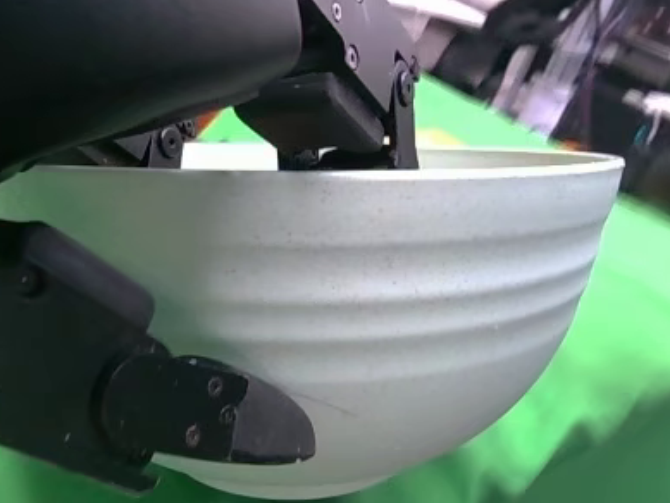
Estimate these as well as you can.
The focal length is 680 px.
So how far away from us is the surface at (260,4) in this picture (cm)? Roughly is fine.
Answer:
About 9 cm
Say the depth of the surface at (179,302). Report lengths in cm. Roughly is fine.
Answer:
About 14 cm
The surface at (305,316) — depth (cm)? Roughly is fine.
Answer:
About 14 cm
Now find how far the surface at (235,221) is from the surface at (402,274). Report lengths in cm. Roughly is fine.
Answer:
About 4 cm
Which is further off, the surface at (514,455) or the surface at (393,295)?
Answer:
The surface at (514,455)
